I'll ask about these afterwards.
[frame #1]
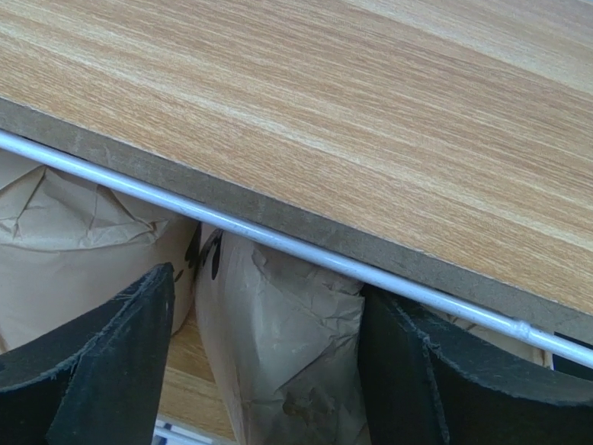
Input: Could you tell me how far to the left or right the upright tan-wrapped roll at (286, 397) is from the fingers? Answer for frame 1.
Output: Right by 0.6 centimeters.
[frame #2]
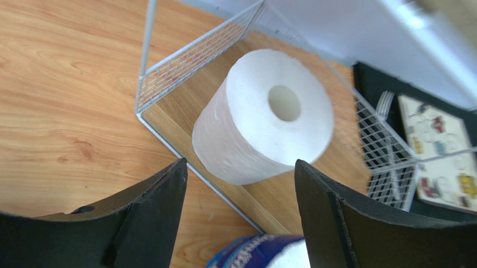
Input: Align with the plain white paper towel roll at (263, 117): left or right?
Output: Right.
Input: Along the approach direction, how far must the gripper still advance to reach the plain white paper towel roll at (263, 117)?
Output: 5.6 centimeters.
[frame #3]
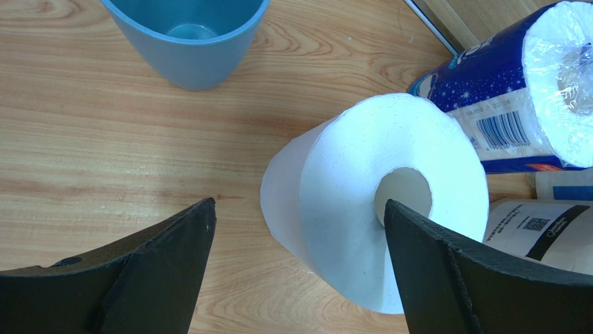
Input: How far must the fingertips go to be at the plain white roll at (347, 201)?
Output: 2.4 centimeters.
